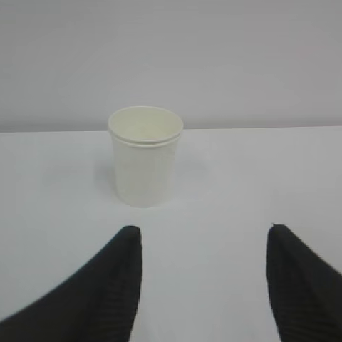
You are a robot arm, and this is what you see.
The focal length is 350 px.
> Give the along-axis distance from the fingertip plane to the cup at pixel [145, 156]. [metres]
0.194 metres more.
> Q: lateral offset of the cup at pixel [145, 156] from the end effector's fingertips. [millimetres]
51 millimetres left, roughly.
